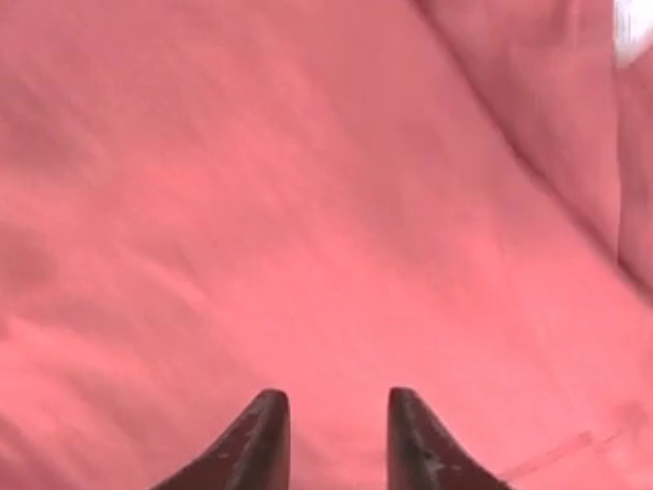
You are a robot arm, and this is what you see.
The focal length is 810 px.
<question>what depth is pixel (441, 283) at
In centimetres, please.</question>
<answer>19.2 cm</answer>
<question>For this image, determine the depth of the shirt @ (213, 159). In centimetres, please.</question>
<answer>19.5 cm</answer>
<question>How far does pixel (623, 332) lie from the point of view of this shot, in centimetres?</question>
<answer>18.7 cm</answer>
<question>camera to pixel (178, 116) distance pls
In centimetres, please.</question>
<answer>19.3 cm</answer>
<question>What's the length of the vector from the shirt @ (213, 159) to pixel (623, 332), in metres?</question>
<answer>0.106 m</answer>
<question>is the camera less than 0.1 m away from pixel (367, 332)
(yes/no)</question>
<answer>no</answer>
